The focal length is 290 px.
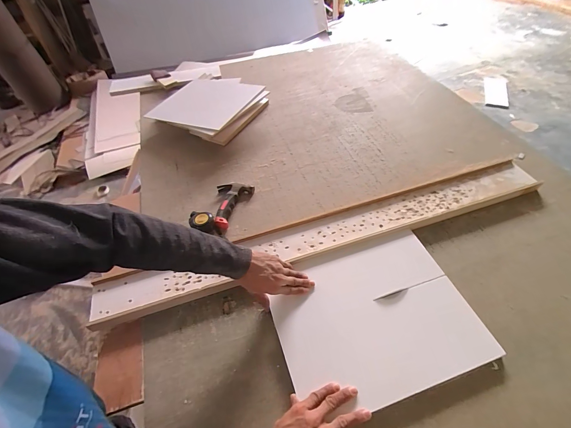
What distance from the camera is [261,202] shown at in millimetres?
824

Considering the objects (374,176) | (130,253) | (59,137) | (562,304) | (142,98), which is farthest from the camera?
(59,137)

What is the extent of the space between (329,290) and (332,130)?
0.599m

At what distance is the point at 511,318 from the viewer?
0.583 m

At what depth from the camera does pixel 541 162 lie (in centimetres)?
85.3

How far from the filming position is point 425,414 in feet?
1.620

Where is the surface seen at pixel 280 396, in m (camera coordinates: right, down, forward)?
(-0.009, 0.329, 0.519)

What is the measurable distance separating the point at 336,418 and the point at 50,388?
15.64 inches

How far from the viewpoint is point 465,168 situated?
0.834 m

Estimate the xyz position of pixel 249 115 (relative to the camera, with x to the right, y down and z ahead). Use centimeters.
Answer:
(-13.0, -36.0, 104.7)

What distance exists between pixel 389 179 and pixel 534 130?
6.446 feet

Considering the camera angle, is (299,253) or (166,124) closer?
(299,253)

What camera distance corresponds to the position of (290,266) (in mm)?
645

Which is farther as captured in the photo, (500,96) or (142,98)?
(500,96)

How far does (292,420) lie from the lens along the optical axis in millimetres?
442

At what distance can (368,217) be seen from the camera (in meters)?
0.745

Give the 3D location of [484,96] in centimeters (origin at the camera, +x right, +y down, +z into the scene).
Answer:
(159.0, -93.8, 229.5)

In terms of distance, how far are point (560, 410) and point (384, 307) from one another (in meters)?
0.313

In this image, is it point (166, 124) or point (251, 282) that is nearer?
point (251, 282)

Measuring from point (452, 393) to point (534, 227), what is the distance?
1.554 feet

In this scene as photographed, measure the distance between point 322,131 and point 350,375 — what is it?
2.485ft

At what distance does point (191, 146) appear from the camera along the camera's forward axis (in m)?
1.002

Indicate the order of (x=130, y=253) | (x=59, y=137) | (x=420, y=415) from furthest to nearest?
1. (x=59, y=137)
2. (x=420, y=415)
3. (x=130, y=253)
